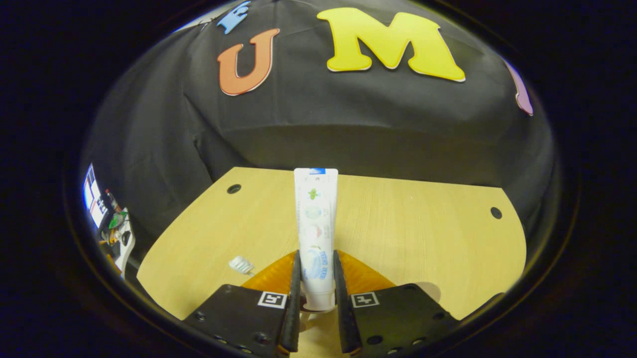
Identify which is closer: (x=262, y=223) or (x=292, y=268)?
(x=292, y=268)

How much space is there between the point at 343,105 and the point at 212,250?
51.1cm

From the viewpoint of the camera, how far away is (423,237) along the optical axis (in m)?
0.26

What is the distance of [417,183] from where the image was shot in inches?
16.03

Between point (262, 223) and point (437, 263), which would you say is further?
point (262, 223)

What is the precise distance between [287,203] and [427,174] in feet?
1.33

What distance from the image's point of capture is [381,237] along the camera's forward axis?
0.28 metres

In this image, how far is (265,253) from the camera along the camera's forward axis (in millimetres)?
270

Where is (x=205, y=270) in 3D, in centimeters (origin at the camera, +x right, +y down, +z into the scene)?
(-24.2, 21.0, 22.0)

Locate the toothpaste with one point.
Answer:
(316, 233)

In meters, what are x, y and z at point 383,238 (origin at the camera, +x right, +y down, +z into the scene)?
(0.124, 0.123, 0.276)

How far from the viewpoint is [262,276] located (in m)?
0.09

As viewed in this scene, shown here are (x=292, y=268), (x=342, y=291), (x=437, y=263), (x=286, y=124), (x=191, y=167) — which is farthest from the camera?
(x=191, y=167)

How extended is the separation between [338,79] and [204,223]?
1.842 ft

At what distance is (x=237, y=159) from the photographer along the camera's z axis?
1.922 feet

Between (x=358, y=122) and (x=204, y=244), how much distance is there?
51.9cm

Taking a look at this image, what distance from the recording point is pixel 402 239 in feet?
0.87

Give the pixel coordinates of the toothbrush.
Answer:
(241,265)

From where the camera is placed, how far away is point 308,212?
0.12 m
